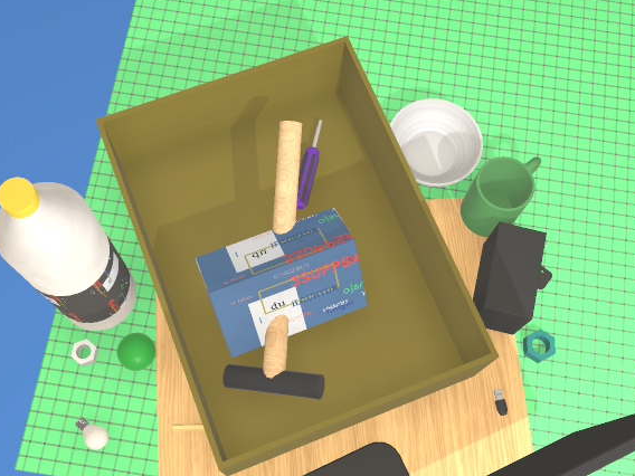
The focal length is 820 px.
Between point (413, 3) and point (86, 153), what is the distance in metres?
0.978

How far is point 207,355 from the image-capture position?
0.935 metres

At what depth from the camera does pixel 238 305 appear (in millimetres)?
861

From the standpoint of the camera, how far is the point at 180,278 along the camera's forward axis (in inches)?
37.94

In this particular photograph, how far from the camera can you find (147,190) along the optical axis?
3.276ft

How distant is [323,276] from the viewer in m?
0.878

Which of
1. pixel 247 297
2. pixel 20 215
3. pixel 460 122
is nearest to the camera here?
pixel 20 215

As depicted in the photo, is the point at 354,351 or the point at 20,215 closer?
the point at 20,215

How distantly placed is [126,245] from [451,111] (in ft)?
1.410

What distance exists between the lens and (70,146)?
6.009 feet

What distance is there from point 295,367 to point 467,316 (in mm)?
207

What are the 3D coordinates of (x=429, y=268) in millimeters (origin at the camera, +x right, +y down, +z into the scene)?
(128, 35, 936)

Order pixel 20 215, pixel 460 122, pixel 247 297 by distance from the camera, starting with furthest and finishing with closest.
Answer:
pixel 460 122 → pixel 247 297 → pixel 20 215

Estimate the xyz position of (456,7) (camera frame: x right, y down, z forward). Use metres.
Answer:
(0.187, -0.310, 1.104)

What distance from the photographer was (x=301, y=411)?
3.013ft

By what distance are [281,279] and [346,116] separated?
27.8 cm

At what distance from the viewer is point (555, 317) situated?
968 mm

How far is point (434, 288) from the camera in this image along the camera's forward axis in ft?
3.109

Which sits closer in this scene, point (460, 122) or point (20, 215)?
point (20, 215)

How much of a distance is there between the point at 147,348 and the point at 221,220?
182 mm

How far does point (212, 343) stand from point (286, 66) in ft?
1.081

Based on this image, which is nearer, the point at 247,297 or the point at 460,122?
the point at 247,297

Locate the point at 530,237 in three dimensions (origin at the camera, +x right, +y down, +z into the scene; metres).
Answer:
(0.237, -0.001, 0.912)
